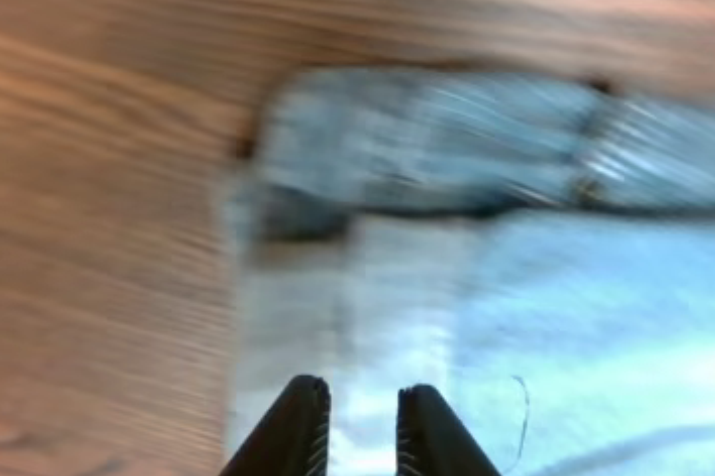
How far forward is the denim at (695,311), measured from the fingertips along where the gripper points (centimeters)?
11 centimetres
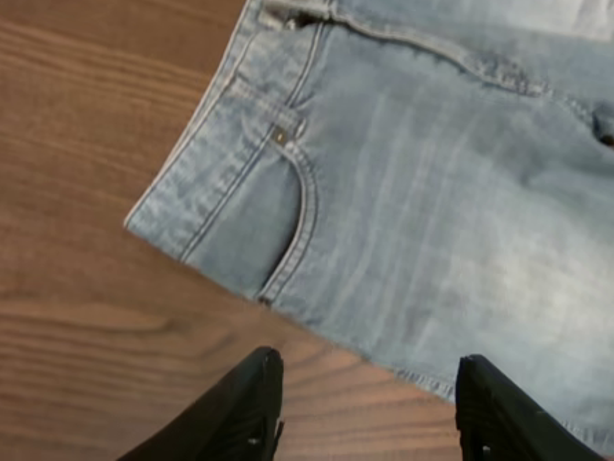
How far forward is the denim garment at (391,190), measured from the fingertips along where the gripper points (centimeters)?
22 centimetres
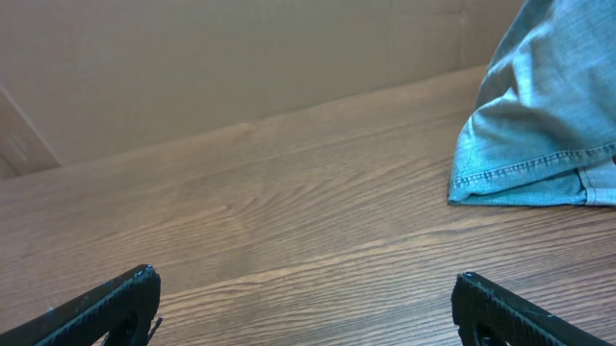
How far forward is the denim garment at (535,150), measured from the fingertips along where the gripper points (centimeters)?
21 centimetres
